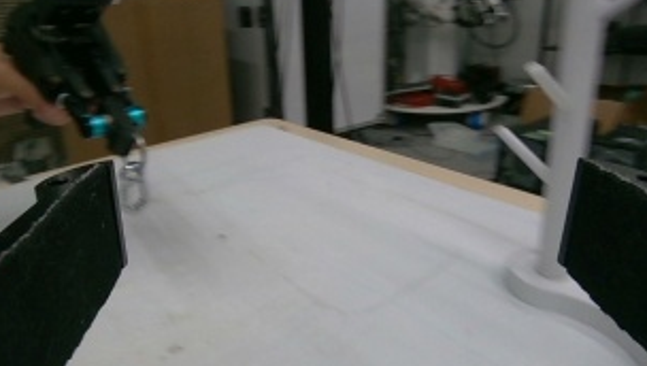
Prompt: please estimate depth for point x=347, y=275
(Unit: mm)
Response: 369

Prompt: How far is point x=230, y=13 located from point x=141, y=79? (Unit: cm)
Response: 77.4

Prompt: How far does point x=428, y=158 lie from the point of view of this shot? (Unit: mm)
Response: 2598

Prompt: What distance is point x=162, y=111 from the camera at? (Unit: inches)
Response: 81.2

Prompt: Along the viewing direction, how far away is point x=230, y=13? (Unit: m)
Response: 2.490

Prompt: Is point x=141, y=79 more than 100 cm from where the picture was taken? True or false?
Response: True

